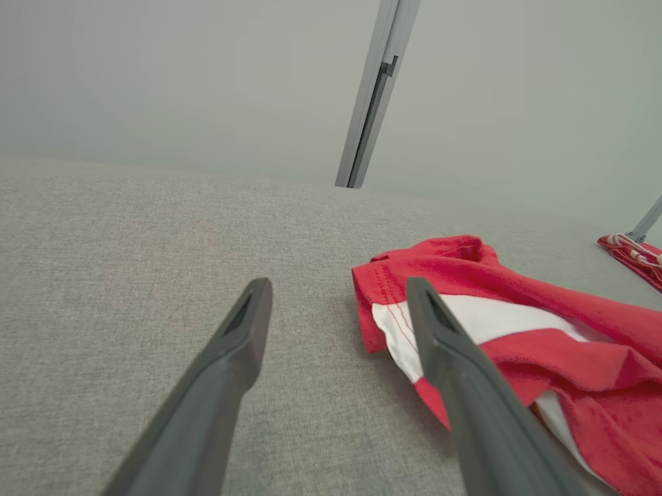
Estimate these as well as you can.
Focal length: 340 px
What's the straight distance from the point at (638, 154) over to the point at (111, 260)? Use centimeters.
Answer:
120.4 cm.
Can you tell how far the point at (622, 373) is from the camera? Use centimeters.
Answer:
16.6 cm.
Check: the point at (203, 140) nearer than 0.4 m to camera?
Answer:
No.
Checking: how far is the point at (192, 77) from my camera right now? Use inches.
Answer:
22.0 in.
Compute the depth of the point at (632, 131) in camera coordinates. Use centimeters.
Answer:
81.8 cm.
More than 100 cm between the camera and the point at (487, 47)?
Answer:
No.
